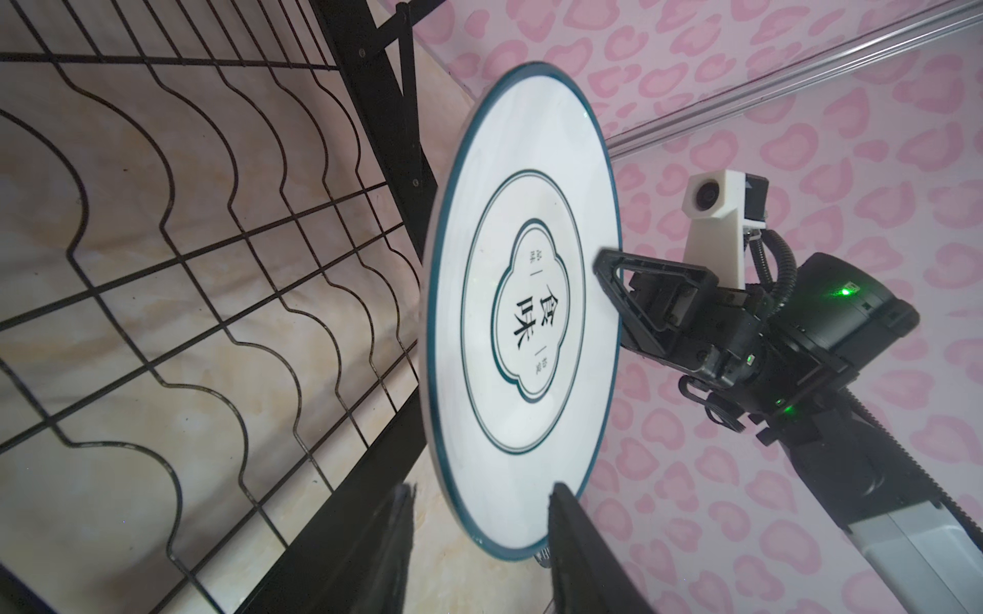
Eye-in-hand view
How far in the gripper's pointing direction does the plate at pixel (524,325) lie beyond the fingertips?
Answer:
8.1 centimetres.
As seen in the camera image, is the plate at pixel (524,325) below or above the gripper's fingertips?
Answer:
Above.
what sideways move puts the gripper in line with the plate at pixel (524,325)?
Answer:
2.1 centimetres right.
